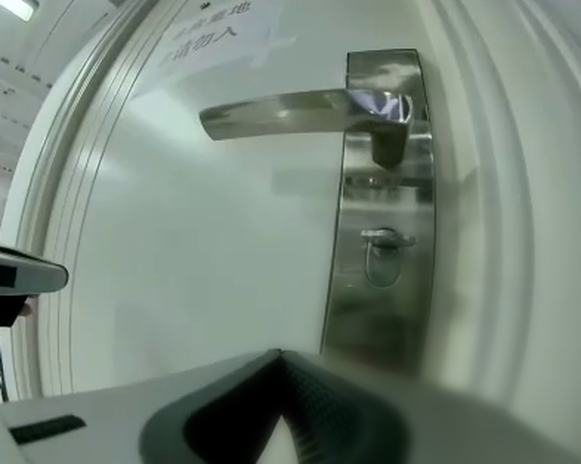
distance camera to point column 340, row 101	11.3 centimetres
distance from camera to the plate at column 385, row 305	13.9 centimetres
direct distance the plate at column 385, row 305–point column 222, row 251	14.2 centimetres
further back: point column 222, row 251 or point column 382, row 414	Point column 222, row 251
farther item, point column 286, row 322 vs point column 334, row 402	Point column 286, row 322
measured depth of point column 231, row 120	13.7 centimetres
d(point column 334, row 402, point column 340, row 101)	14.0 centimetres
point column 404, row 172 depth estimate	15.2 centimetres
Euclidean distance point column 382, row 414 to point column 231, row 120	16.7 centimetres
